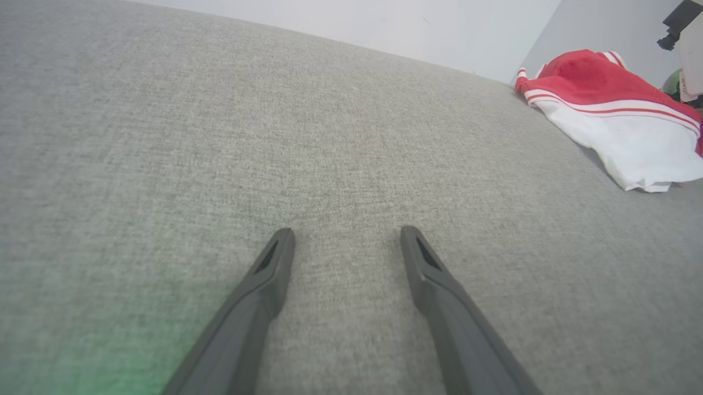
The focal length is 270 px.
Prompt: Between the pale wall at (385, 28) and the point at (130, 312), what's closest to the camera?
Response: Going with the point at (130, 312).

